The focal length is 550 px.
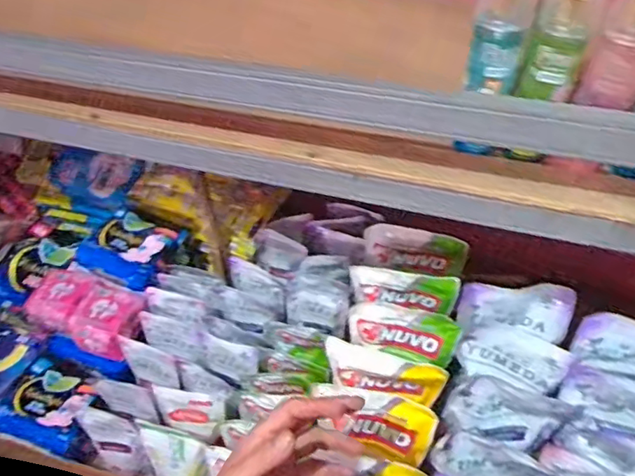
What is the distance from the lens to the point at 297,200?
0.813m

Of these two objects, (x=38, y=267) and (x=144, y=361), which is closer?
(x=144, y=361)

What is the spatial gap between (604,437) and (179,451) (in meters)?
0.466

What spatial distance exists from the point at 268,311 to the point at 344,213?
0.184 meters

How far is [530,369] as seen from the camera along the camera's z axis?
2.096 ft

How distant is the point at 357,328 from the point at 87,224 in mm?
505

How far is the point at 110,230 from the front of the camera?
0.775 metres

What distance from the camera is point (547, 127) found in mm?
427

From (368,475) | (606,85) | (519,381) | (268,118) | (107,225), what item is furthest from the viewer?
(107,225)

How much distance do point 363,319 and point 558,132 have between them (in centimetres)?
33.6

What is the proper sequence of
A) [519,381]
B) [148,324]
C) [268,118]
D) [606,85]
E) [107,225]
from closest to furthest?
[606,85] < [268,118] < [519,381] < [148,324] < [107,225]

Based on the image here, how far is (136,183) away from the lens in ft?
2.656

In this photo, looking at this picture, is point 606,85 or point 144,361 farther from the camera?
point 144,361

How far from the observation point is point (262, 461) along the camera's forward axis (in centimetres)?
38.0

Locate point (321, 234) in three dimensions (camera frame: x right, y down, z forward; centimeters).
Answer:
(0.5, -0.6, 81.6)

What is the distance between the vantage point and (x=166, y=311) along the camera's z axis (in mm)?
742

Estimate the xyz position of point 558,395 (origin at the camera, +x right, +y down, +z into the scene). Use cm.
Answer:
(27.1, 17.8, 63.5)

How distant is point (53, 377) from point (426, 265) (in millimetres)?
526

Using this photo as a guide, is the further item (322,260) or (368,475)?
(322,260)

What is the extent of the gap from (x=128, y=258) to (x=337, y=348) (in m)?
0.330

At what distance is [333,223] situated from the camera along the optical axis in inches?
32.06

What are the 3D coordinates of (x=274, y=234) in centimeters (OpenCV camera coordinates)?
(-6.2, -0.4, 77.5)

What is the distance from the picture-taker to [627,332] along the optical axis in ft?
2.118
